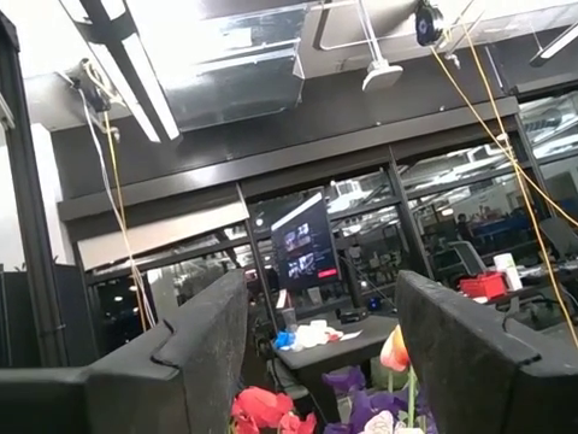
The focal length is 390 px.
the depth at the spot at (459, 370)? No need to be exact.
7cm
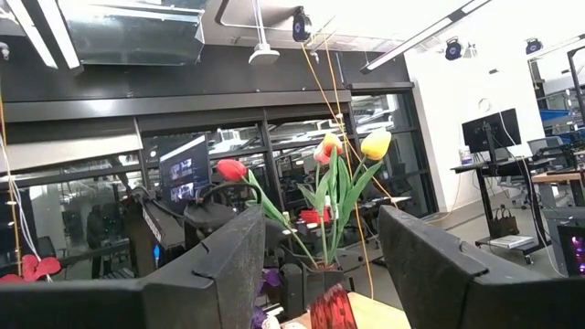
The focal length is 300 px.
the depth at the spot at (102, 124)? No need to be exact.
317cm
